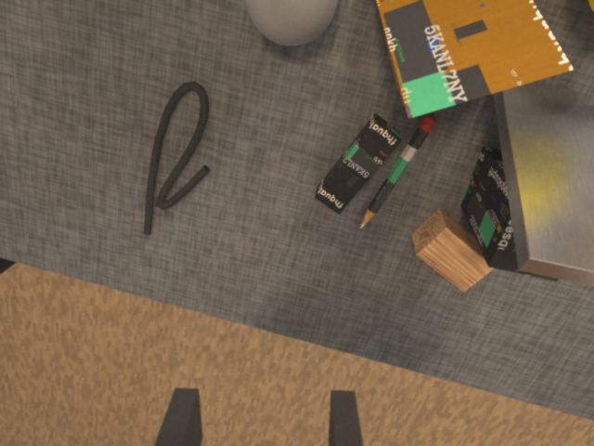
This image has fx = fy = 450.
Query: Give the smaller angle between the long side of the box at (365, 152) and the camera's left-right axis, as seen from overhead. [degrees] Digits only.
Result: 56
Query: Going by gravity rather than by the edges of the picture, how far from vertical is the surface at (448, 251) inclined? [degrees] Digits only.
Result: 90
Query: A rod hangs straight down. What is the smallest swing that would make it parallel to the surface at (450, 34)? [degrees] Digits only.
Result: 33
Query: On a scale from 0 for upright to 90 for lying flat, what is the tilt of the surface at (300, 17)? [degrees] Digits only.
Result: 60
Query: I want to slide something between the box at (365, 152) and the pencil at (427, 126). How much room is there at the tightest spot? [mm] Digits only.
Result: 9
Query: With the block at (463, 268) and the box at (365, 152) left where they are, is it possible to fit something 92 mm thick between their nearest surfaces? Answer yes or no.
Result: No
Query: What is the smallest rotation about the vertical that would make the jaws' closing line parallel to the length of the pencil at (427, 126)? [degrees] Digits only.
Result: 65
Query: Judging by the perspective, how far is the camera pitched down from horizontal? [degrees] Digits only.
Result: 62
